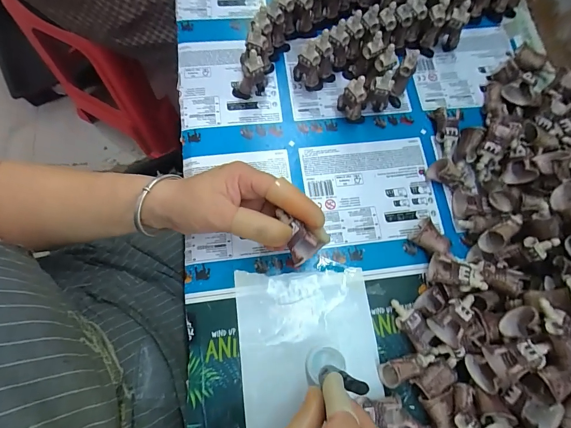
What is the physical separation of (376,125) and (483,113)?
0.397 ft

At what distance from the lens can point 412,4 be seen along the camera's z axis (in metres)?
0.334

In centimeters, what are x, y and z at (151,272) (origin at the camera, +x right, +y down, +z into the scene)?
(-16.8, 7.3, 40.5)

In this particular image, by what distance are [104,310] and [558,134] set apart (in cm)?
50.7

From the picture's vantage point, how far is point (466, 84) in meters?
0.377

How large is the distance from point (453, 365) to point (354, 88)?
0.267m

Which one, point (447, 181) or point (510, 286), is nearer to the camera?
point (510, 286)

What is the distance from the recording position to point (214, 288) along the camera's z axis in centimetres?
30.0

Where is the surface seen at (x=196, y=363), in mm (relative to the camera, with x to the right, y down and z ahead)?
(-77, 129, 281)

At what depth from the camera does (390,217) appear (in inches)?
12.93

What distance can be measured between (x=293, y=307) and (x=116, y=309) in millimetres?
194

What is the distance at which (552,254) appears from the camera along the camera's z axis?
287mm

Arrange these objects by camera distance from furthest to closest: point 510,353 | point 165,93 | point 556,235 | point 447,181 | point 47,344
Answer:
point 165,93 → point 447,181 → point 556,235 → point 510,353 → point 47,344

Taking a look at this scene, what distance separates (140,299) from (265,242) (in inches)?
7.72

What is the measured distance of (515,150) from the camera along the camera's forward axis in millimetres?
327

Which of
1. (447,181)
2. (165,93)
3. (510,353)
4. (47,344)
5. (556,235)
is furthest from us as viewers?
(165,93)

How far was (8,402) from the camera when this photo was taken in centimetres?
16.9

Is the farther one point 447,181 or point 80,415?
point 447,181

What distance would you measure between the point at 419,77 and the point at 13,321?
1.395 feet

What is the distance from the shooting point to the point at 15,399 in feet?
0.568

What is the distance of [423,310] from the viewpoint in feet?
0.957

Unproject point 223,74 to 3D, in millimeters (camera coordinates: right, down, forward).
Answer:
(-69, -155, 360)
